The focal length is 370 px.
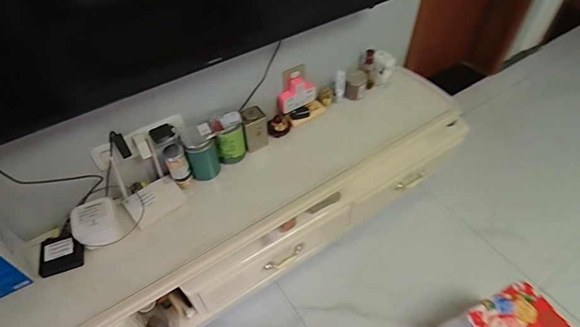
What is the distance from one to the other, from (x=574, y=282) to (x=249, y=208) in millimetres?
1248

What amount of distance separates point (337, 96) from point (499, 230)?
922 mm

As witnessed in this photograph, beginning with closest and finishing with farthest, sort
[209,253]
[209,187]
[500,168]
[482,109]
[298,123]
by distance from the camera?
[209,253]
[209,187]
[298,123]
[500,168]
[482,109]

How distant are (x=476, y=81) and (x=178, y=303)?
1.974 m

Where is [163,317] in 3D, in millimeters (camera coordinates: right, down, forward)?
(-379, 460, 1097)

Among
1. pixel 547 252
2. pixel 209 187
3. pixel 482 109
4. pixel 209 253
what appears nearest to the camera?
pixel 209 253

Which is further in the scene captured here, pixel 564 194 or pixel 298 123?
pixel 564 194

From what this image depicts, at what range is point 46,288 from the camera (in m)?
0.920

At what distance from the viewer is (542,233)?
1558 millimetres

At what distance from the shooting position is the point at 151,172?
3.565ft

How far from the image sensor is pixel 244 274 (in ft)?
3.781

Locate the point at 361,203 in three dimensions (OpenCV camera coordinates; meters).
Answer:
(0.259, 0.145, 1.325)

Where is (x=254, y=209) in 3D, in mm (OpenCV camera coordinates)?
(-110, 141, 1129)

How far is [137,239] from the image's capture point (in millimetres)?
984

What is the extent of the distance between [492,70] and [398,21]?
1171mm

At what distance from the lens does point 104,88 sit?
790 mm

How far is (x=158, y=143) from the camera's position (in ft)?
3.404

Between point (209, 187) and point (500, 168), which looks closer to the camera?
point (209, 187)

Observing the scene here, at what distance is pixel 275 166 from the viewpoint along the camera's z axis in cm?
122.8

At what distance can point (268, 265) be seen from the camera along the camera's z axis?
3.914 ft

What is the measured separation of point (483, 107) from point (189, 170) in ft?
5.646

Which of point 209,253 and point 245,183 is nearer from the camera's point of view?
point 209,253

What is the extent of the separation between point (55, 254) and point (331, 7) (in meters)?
1.009
